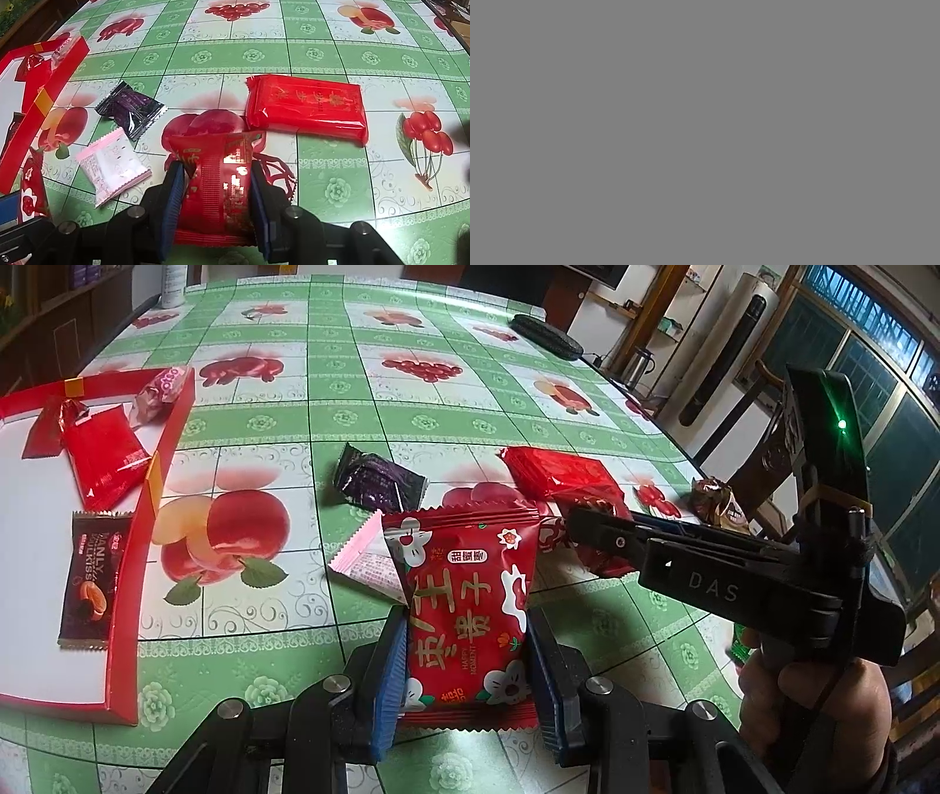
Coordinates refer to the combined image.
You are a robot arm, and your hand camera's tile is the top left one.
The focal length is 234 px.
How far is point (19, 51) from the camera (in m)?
0.364
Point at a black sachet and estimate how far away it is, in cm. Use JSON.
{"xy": [130, 109], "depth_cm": 21.0}
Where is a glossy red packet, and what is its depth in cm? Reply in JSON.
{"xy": [217, 184], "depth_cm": 10.0}
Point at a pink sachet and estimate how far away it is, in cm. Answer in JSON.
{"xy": [113, 172], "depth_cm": 16.7}
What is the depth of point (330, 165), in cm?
15.6
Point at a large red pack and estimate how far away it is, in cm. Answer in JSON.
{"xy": [306, 107], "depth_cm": 17.4}
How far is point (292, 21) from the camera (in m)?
0.281
